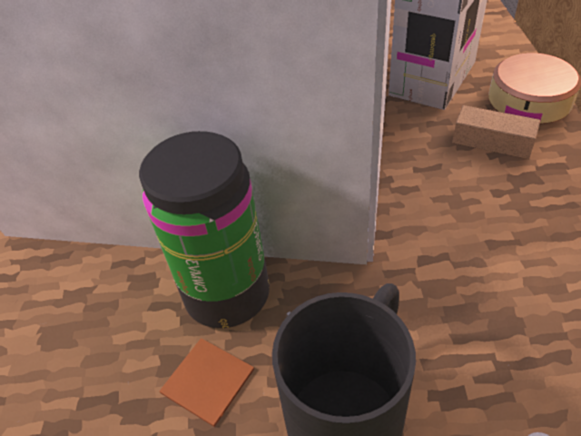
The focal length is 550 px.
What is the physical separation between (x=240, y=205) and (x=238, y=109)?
65 mm

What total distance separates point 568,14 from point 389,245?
2.897 feet

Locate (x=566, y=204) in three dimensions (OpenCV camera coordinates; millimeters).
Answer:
(245, -12, 491)

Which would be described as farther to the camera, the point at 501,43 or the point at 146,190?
the point at 501,43

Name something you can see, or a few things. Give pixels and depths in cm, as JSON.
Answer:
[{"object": "tile", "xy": [207, 381], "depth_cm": 40.0}, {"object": "can", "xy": [535, 87], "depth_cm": 55.1}, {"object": "jar", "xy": [207, 226], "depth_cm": 34.0}, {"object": "box", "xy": [496, 132], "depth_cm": 52.6}]

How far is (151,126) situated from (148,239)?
5.23 inches

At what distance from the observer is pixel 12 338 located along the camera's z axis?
1.450ft

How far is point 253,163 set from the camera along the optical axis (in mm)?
397

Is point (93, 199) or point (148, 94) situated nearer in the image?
point (148, 94)

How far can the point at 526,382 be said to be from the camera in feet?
1.263

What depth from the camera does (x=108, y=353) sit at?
426 mm

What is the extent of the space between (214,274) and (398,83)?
336 millimetres

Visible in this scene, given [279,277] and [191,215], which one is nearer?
[191,215]

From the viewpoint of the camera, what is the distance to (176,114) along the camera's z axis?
37.4 centimetres

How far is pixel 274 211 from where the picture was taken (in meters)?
0.432

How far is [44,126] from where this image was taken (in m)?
0.403

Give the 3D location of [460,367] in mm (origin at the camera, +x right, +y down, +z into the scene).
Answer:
(122, 107, 396)

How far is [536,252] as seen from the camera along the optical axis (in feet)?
1.506
